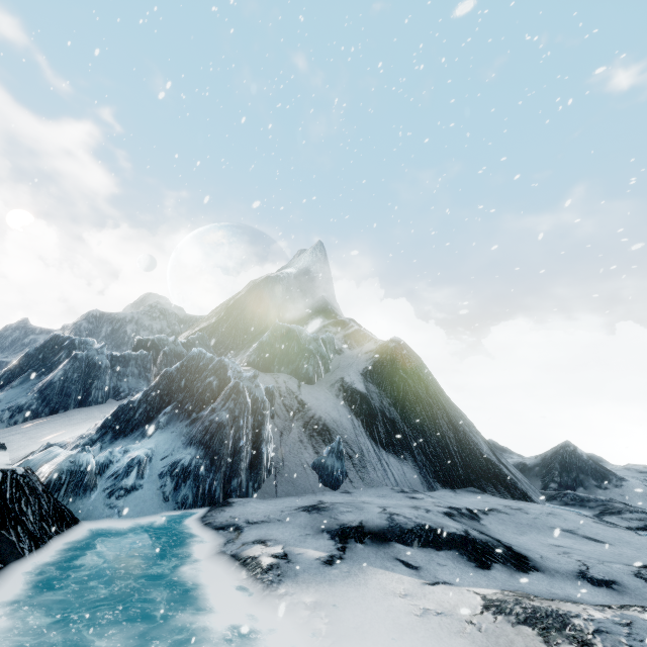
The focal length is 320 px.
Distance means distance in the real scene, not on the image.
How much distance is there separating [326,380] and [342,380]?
1.13 metres

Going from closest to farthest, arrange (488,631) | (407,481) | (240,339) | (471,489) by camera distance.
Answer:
1. (488,631)
2. (407,481)
3. (471,489)
4. (240,339)

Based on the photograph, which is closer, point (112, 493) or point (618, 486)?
point (112, 493)

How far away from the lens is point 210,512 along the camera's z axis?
9.65 meters

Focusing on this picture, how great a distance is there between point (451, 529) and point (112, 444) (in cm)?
1150

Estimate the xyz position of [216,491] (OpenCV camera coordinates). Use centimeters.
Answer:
(-358, 564, 1084)

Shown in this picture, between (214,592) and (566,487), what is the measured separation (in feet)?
97.0

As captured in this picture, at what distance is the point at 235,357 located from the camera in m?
33.0

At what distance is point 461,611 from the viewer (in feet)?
16.9

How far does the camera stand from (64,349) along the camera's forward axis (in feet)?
75.2

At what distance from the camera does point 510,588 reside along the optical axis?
5992 millimetres

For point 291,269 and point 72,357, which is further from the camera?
point 291,269

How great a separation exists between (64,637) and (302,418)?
13.5 metres

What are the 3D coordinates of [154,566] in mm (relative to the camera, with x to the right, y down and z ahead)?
(-3376, 4847, 6449)

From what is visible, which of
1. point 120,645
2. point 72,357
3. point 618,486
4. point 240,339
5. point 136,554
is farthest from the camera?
point 240,339

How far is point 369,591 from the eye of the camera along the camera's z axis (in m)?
5.67

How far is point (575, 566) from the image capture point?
24.5ft

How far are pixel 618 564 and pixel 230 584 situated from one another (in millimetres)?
8850

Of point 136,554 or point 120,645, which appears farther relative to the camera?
point 136,554

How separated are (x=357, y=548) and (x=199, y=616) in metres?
3.60

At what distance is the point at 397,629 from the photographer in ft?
15.4

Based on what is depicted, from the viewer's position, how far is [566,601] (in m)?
5.78

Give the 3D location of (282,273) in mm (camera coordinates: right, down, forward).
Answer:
(-6182, -7556, 48844)
